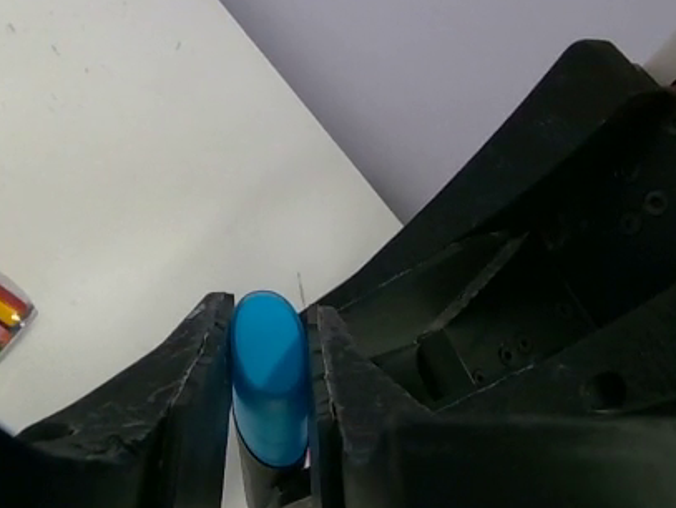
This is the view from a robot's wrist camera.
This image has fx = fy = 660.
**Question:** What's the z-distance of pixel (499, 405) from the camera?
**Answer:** approximately 14.8 cm

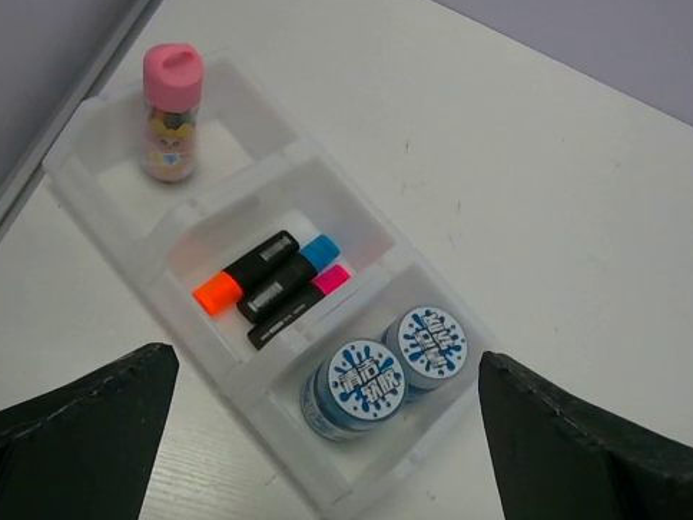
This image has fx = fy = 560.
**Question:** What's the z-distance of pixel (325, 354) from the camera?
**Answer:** approximately 45.3 cm

